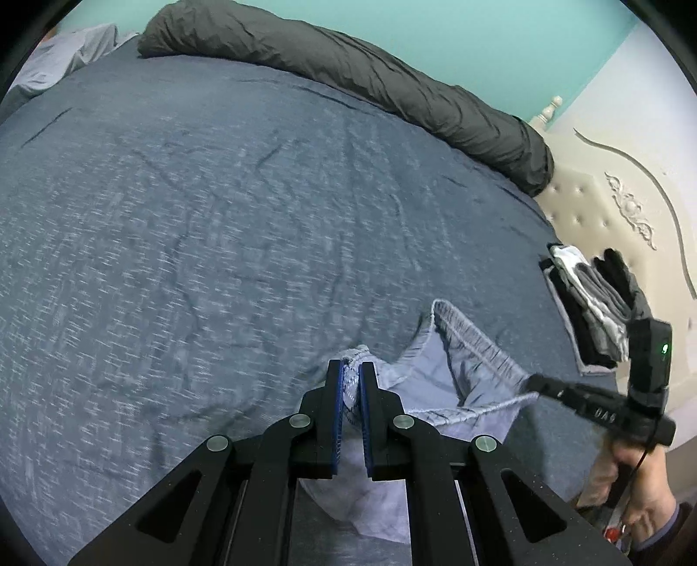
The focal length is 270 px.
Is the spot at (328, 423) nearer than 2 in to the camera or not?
nope
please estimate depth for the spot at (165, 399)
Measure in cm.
about 16 cm
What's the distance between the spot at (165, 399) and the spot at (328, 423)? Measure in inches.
about 7 in
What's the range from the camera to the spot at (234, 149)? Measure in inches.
about 13 in
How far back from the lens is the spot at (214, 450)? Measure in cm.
about 6 cm
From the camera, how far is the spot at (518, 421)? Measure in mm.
about 308 mm
